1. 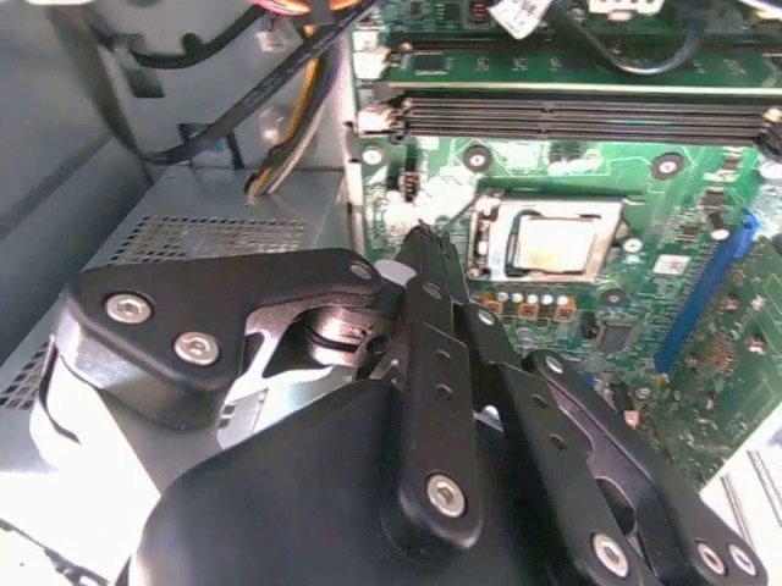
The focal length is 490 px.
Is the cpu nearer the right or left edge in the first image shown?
Right
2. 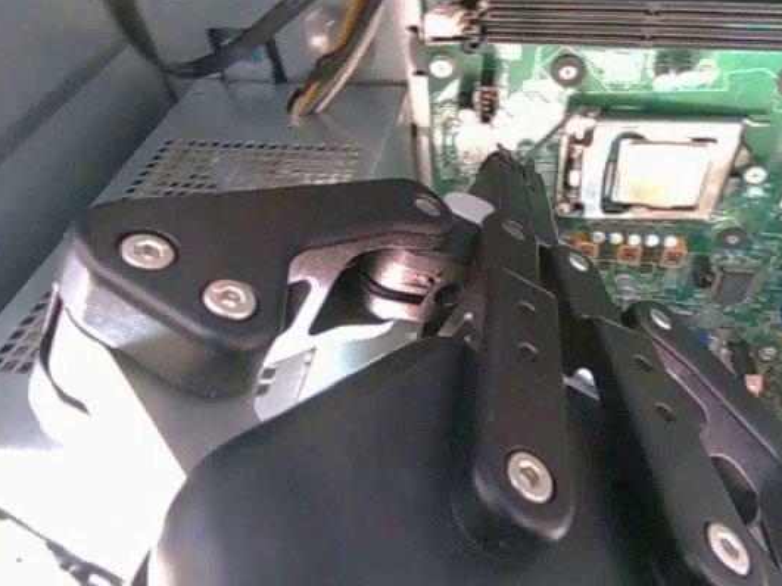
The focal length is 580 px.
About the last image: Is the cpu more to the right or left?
Right
